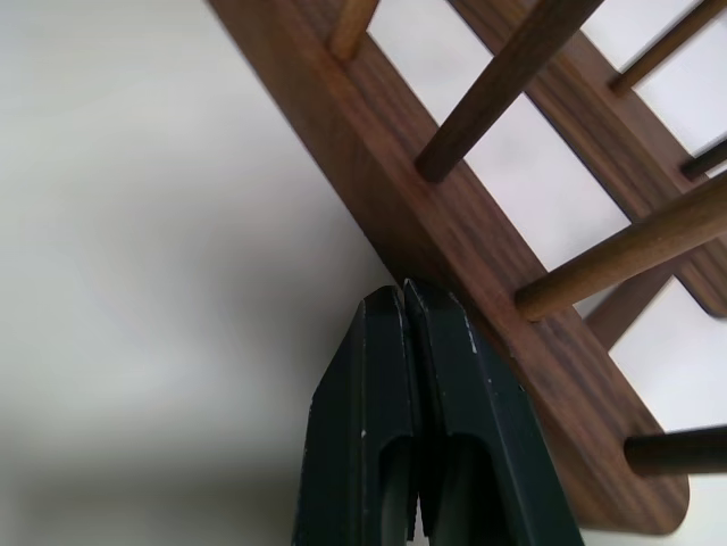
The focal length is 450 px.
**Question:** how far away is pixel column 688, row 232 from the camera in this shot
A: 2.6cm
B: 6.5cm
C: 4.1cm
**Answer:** B

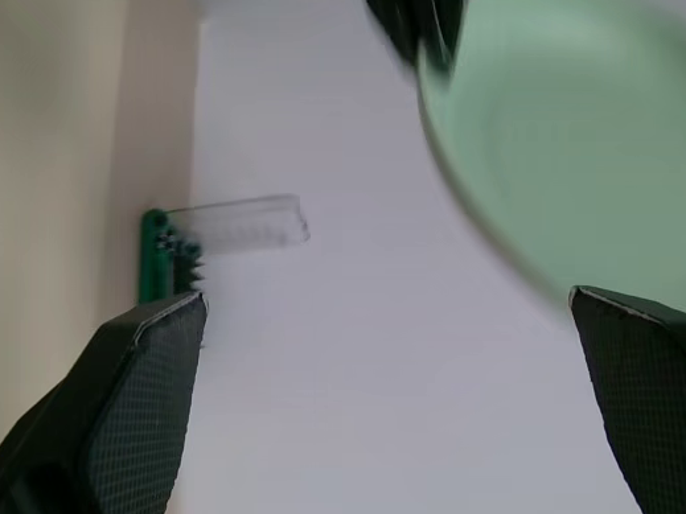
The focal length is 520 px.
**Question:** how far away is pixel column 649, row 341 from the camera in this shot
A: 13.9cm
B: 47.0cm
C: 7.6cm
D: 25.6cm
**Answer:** C

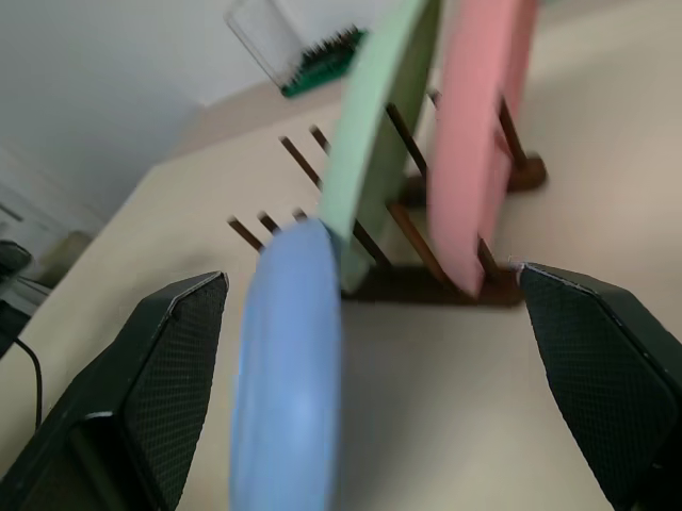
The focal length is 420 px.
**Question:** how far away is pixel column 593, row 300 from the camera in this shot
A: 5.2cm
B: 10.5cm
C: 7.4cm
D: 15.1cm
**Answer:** C

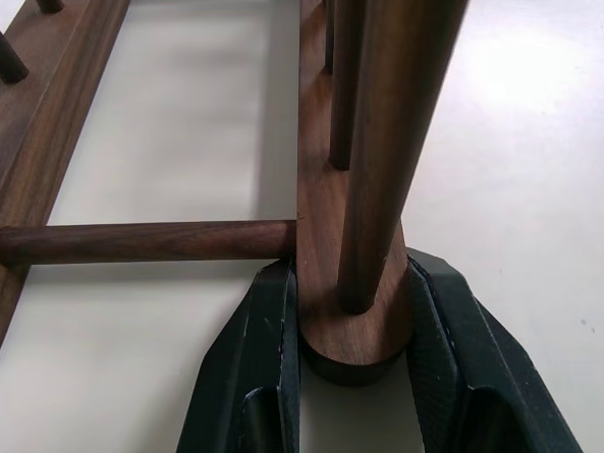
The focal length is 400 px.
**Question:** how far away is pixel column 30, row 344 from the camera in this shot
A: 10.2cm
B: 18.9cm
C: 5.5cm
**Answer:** A

